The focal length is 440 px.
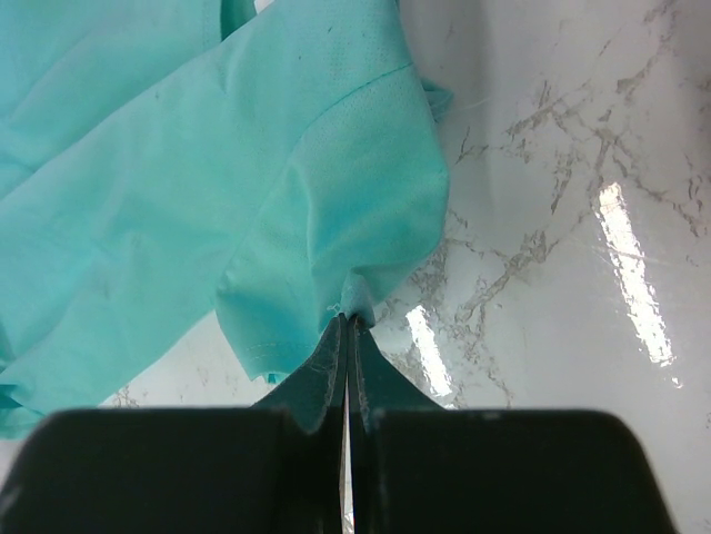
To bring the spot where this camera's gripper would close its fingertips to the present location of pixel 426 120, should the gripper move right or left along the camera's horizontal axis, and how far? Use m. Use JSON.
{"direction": "right", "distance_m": 0.030}

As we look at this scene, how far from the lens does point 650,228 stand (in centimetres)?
17.4

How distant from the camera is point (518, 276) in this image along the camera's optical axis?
0.199m

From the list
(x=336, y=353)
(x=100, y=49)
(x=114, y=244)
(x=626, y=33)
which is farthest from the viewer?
(x=114, y=244)

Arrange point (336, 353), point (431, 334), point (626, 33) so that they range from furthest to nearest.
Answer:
point (431, 334)
point (626, 33)
point (336, 353)

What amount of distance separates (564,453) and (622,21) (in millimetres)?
191

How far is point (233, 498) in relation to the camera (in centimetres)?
3.0

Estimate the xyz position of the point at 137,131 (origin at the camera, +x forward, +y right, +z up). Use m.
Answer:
(0.236, -0.118, 0.074)

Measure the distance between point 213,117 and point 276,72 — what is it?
0.043 meters

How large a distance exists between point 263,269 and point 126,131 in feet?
0.357

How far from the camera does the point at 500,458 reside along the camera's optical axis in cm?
3.2

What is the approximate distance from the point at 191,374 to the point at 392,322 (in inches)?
6.25

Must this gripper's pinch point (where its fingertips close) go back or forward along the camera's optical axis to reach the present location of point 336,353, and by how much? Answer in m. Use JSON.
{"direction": "back", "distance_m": 0.039}

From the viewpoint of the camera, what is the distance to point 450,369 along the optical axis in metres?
0.222

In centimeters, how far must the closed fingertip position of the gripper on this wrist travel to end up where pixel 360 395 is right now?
6.5

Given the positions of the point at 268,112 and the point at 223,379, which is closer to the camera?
the point at 268,112

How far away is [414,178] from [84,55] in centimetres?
22.7

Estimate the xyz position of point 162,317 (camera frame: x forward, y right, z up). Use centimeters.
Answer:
(29.2, -12.9, -3.3)

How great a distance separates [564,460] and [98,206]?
1.005ft

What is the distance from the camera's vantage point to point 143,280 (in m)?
0.285

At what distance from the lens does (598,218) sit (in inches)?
7.11

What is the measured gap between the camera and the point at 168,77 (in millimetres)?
216

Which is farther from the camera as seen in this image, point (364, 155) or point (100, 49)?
point (100, 49)

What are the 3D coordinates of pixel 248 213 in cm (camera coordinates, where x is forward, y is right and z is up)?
(23.1, -5.6, 2.9)

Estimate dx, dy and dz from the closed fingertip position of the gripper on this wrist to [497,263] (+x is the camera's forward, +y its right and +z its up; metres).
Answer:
(0.053, 0.069, 0.023)

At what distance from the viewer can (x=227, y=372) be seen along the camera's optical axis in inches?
11.34

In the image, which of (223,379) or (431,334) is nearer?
(431,334)
